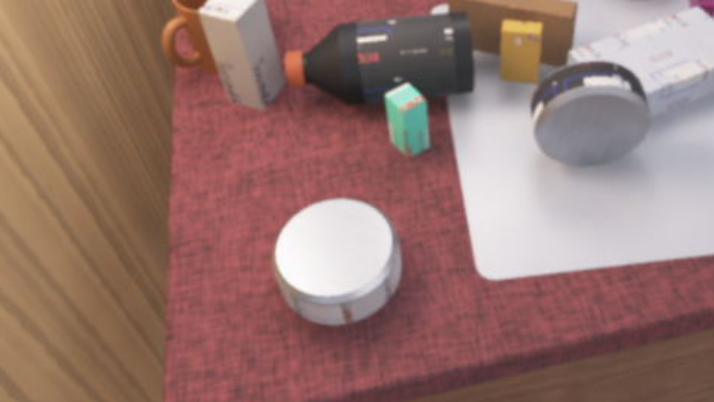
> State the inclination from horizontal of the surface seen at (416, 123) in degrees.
90 degrees
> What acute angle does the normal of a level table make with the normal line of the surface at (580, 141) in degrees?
90 degrees
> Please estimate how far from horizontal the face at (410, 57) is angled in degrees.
49 degrees
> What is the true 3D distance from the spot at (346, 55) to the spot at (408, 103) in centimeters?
7.0 centimeters
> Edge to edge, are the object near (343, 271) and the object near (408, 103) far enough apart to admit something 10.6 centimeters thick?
no
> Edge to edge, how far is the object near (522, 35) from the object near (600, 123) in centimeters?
6.4 centimeters
